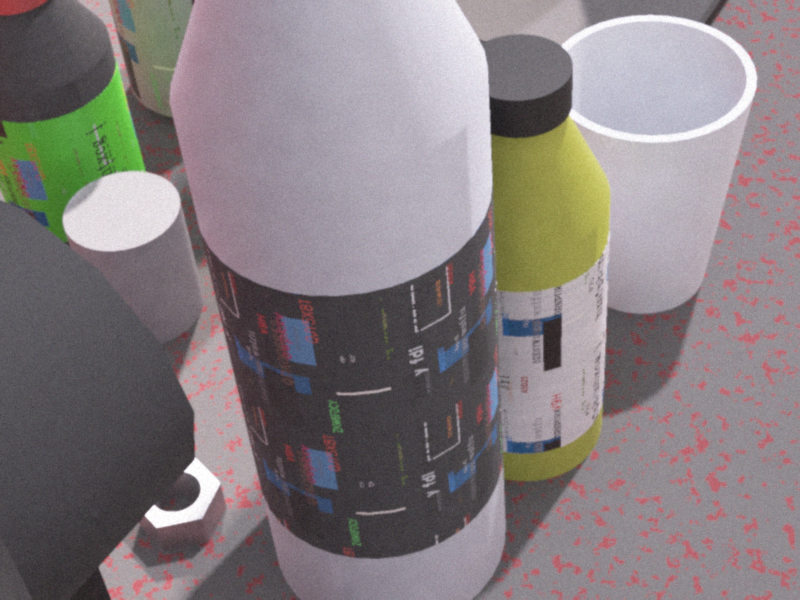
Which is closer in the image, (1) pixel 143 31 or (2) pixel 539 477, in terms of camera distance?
(2) pixel 539 477

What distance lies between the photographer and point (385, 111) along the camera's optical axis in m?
0.317

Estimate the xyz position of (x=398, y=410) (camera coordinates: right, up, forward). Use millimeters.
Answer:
(0, -29, 378)

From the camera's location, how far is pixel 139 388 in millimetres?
248

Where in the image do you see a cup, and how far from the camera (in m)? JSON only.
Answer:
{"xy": [666, 171], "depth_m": 0.477}

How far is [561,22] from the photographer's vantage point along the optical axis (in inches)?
25.69

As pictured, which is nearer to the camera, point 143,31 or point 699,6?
point 143,31

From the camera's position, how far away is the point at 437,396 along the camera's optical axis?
38.1cm

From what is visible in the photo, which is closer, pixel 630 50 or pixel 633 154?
pixel 633 154

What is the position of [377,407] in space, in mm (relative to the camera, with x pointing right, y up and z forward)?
(-6, -28, 375)

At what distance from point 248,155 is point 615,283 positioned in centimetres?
23.7

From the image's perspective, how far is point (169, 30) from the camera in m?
0.597

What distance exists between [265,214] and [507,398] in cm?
15.3

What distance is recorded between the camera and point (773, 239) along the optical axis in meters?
0.560

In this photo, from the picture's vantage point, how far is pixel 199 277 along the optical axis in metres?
0.570

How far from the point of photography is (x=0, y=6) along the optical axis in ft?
1.657

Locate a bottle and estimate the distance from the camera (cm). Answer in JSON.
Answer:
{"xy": [546, 260], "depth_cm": 41.5}

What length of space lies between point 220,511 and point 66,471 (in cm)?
25.1

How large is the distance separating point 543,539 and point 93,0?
1.255 feet
